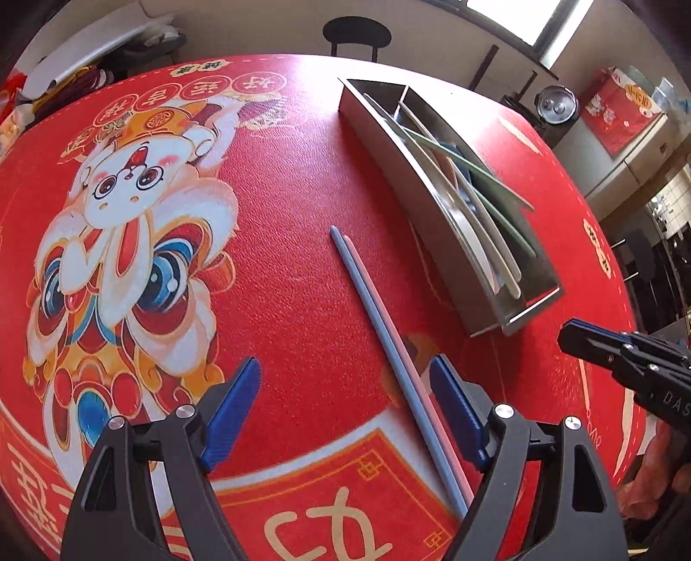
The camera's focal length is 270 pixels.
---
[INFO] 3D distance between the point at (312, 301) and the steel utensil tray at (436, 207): 9.9 centimetres.
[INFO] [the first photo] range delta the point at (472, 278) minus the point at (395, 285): -2.4 centimetres.
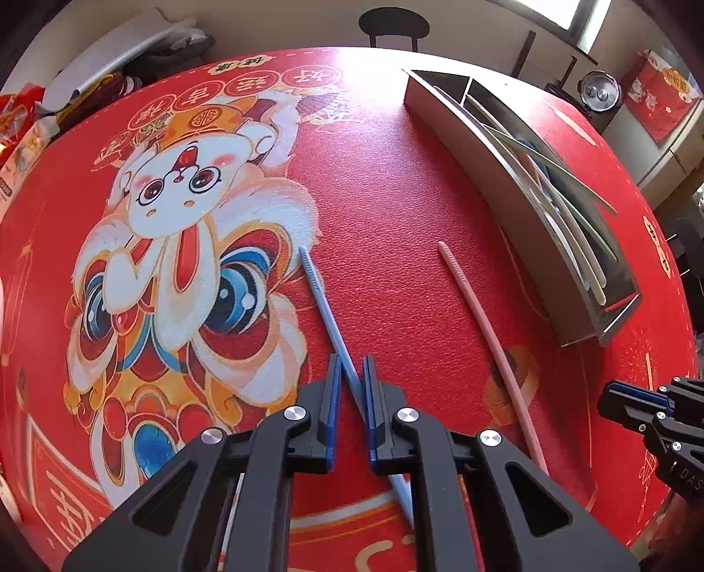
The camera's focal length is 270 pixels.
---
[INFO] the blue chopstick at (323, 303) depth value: 14.2 centimetres.
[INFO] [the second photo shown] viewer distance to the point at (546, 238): 13.1 centimetres.
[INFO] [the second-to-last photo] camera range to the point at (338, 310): 16.0 centimetres.
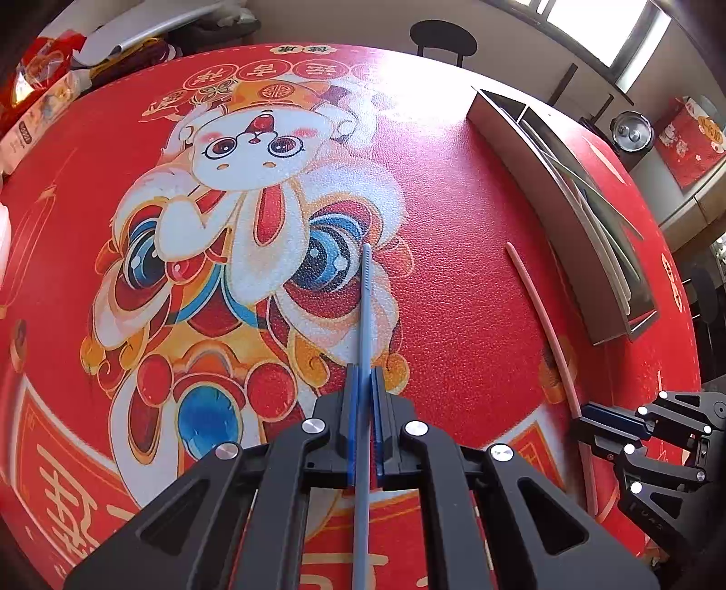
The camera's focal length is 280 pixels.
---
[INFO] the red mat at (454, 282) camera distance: 16.0 centimetres.
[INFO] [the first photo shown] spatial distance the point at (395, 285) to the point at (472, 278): 5.1 centimetres.
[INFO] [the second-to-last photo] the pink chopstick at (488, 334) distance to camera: 13.9 centimetres.
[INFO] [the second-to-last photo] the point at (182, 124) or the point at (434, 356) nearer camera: The point at (434, 356).
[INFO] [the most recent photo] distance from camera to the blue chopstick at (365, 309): 14.4 centimetres.
